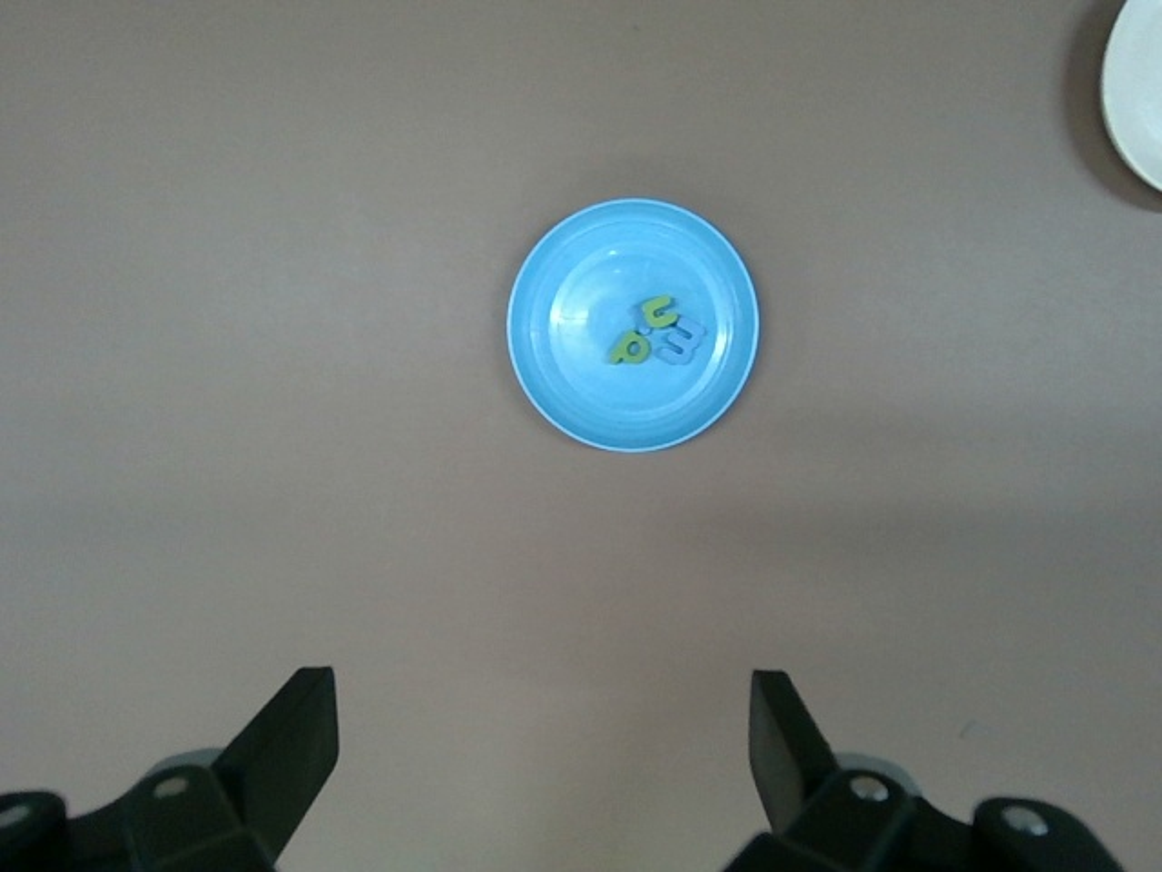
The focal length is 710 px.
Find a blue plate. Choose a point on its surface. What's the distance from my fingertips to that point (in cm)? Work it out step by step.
Where the fingertips would meet: pixel (542, 710), depth ~ 16.4 cm
Blue plate: pixel (630, 307), depth ~ 57.5 cm
Forward = object depth - fingertip depth = 57.5 - 16.4 = 41.1 cm
Right of the fingertips ~ 4.6 cm
Down from the fingertips ~ -17.3 cm
Distance = sqrt(forward**2 + right**2 + down**2) = sqrt(41.1**2 + 4.6**2 + (-17.3)**2) = 44.8 cm
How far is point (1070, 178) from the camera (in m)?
0.55
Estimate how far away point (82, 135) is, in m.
0.58
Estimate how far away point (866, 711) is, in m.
0.62
